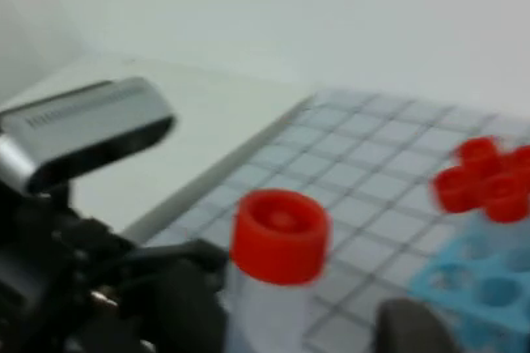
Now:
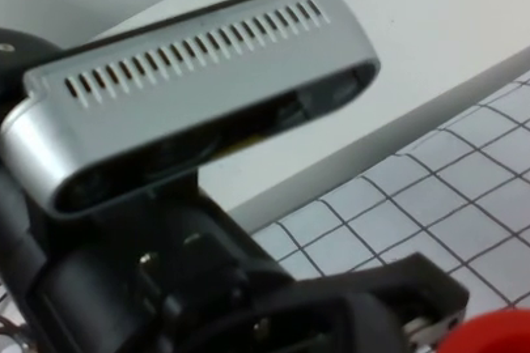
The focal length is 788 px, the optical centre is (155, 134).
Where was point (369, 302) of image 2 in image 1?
on the gripper
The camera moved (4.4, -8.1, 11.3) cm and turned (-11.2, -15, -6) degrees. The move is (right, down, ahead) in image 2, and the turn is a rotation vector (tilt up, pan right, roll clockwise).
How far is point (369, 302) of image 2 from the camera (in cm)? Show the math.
Match in image 1: it moves with the camera, so can't triangulate
Depth ≈ 11.0 cm
